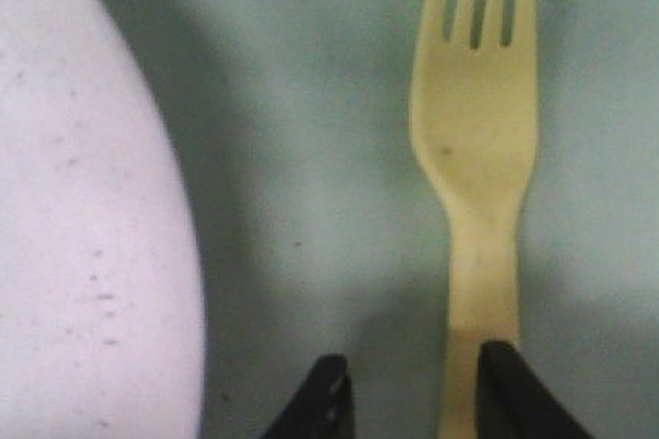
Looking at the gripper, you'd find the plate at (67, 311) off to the left in this shot.
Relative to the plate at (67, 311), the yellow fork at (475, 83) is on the right in the image.
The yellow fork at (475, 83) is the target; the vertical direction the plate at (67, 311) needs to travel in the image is up.
